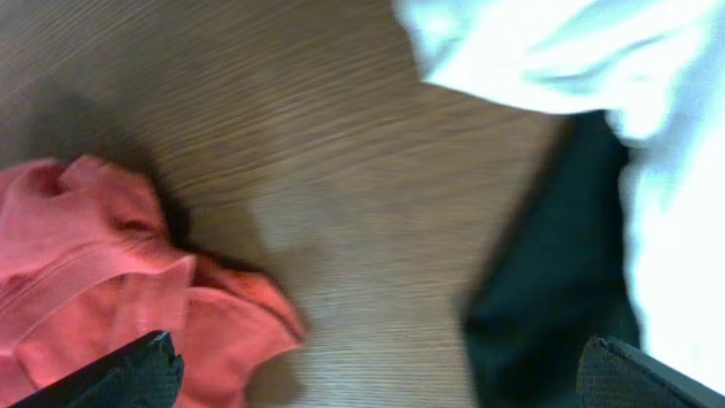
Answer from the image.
Tell me the distance between the camera and the spot at (67, 286). Give it in cm.
~22.6 cm.

Camera-to-spot at (404, 344) range (cm)?
~22.8 cm.

How far from the spot at (404, 344) is the spot at (67, 286) (cm)?
~17.4 cm.

Along the viewing direction, how far away is the spot at (598, 54) (cm)?
~14.1 cm.

For the spot at (524, 230) and the spot at (678, 63), whose distance to the camera is larger?
The spot at (524, 230).

From the viewpoint of this shot, is the spot at (317, 367) under 40 cm away? Reply YES or NO.
YES.

Give me the depth of the spot at (266, 126). Give it in cm.
~21.6 cm.

